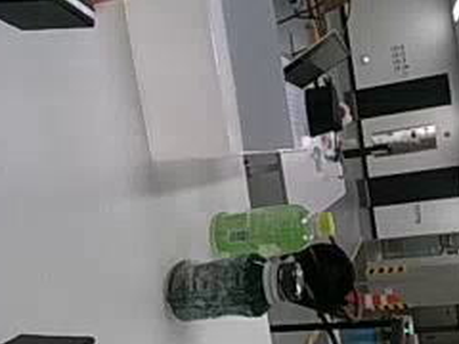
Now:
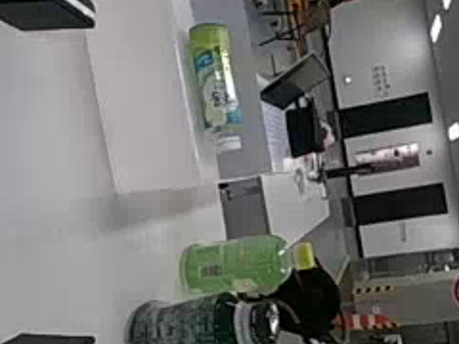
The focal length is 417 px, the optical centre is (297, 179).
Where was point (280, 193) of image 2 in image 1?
[298, 170]
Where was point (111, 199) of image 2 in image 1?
[151, 166]
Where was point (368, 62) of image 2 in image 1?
[387, 41]
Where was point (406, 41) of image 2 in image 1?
[427, 19]
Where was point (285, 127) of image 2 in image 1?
[304, 106]
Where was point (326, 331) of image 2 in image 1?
[339, 307]
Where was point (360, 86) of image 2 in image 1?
[379, 66]
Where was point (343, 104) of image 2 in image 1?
[361, 84]
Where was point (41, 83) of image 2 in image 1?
[92, 57]
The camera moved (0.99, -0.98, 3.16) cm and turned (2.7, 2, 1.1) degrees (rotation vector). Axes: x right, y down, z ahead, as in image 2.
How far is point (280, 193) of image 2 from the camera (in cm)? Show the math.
Match in image 1: (298, 170)
Lens distortion: small
Without the rotation = (298, 170) rotated by (-2.7, -2, -1.1) degrees = (283, 190)
Disparity in x = 283 − 280 = 3 px, too small to triangulate
Depth ≈ 141.0 cm
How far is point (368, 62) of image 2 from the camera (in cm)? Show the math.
Match in image 1: (387, 41)
Lens distortion: small
Without the rotation = (387, 41) rotated by (-2.7, -2, -1.1) degrees = (368, 62)
Disparity in x = 368 − 368 = 0 px, too small to triangulate
Depth ≈ 778.8 cm
